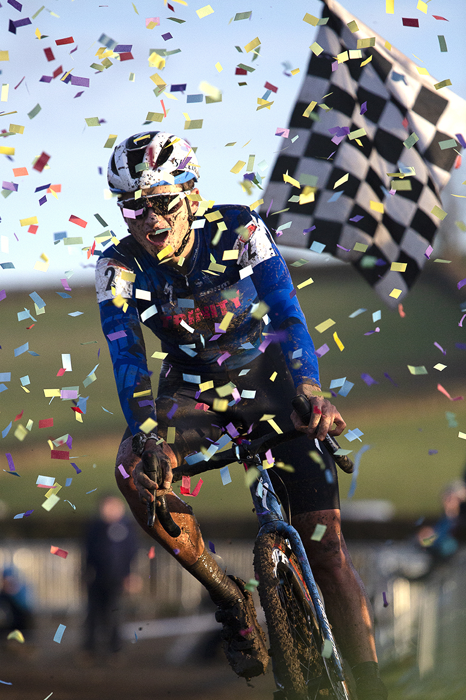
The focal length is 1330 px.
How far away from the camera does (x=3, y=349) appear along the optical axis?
2415 inches

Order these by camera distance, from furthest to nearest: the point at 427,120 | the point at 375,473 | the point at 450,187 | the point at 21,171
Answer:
1. the point at 375,473
2. the point at 450,187
3. the point at 427,120
4. the point at 21,171

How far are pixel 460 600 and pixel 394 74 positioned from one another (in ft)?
15.1

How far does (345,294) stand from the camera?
54753 millimetres

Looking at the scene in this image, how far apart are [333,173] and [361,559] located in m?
6.21

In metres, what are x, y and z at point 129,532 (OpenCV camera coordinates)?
(-1.19, 2.10, 15.35)

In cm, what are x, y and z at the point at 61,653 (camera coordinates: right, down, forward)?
(-223, 393, 1730)

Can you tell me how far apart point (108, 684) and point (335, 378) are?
1226 inches

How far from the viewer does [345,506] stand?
31.7 metres

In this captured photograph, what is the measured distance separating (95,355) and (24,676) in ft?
157

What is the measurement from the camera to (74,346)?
6055 cm

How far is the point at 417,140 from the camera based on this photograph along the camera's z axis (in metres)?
11.5

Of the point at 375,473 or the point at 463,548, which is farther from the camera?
the point at 375,473

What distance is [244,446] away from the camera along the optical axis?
4.82m

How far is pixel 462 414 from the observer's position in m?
45.6

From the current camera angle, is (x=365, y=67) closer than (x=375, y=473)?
Yes

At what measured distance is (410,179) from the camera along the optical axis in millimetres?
12102

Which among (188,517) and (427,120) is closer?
(188,517)

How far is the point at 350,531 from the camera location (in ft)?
42.5

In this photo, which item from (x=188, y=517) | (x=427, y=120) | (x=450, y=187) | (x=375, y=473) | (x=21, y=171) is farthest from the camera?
(x=375, y=473)

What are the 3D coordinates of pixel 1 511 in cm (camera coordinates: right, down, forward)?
(-590, 411, 3403)

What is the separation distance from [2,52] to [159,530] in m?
3.00

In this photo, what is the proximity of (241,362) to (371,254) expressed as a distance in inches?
253
